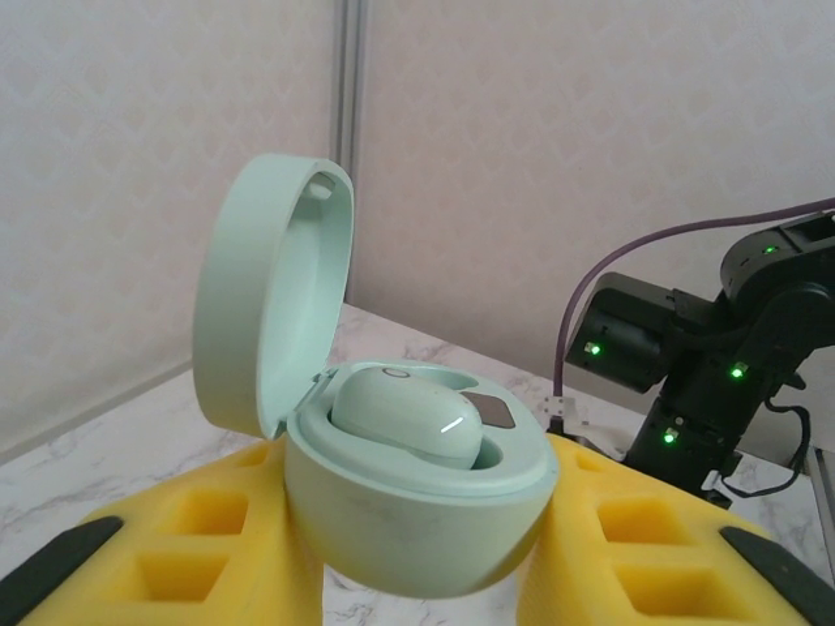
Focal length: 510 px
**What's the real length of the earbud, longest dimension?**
approximately 2.3 cm

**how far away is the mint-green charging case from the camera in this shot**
approximately 6.7 cm

